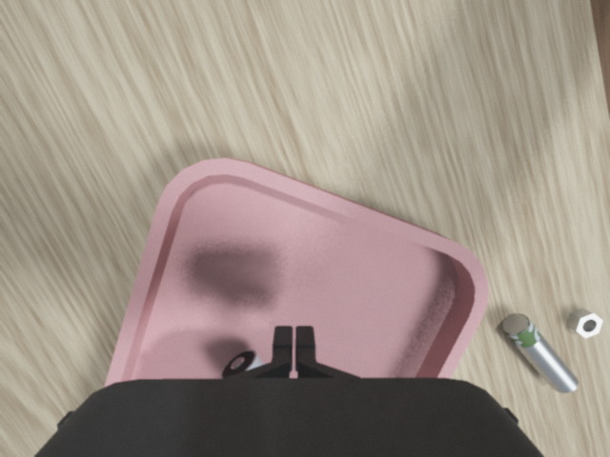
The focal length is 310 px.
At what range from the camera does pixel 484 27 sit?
14.3cm

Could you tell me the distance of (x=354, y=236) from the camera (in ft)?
0.52

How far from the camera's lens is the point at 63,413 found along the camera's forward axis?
0.580 ft

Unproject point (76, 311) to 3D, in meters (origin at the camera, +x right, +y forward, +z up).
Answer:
(-0.120, 0.164, -0.044)

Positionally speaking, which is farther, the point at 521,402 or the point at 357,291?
the point at 521,402

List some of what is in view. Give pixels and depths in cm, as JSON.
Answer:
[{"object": "battery", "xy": [539, 353], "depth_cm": 16.5}, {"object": "nut", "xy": [587, 325], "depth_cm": 17.6}, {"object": "tray", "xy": [294, 274], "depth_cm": 16.2}]

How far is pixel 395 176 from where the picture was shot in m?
0.16

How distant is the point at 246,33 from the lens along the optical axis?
0.459 feet

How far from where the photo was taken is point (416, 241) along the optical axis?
0.472 ft

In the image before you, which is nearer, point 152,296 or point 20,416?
point 152,296

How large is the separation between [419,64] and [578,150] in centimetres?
9.3

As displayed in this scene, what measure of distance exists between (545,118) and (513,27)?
0.05m

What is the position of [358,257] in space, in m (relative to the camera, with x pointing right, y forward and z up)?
(0.028, 0.161, -0.015)

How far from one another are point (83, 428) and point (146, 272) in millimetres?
81

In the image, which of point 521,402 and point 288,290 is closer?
point 288,290

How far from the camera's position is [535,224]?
0.539 feet

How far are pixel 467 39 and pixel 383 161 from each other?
0.07 meters

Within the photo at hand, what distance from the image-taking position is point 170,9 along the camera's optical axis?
13.7 centimetres
